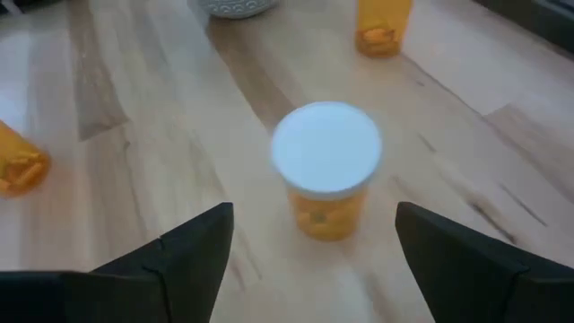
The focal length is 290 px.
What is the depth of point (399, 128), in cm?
19.6
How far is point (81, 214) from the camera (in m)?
0.191
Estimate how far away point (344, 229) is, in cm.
15.0
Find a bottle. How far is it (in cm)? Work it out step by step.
Pixel: (381, 13)
Edges: (356, 28), (405, 28)
Size in the image = 405 - 356 = 49 px
Real size ~ 3.7 cm
Distance = focal length * real size / size in the image = 290 * 3.7 / 49 = 21.9 cm
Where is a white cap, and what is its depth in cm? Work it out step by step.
Pixel: (327, 140)
Edges: (272, 150), (381, 150)
Size in the image = 381 - 272 = 109 px
Real size ~ 4.3 cm
Distance = focal length * real size / size in the image = 290 * 4.3 / 109 = 11.4 cm
